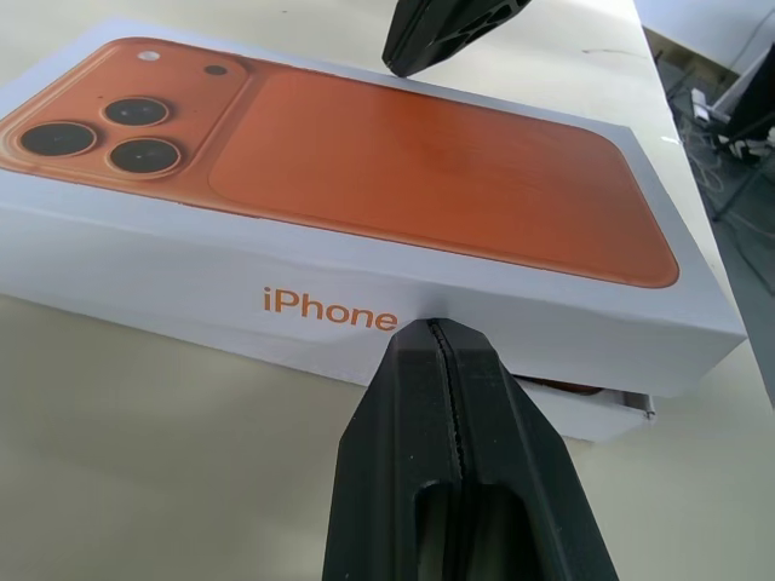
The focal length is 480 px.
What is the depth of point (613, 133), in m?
0.16
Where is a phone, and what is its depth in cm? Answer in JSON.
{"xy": [162, 120], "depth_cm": 11.8}
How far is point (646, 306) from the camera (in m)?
0.10
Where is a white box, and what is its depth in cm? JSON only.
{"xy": [162, 266], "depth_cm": 9.9}
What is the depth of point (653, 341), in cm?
9.8
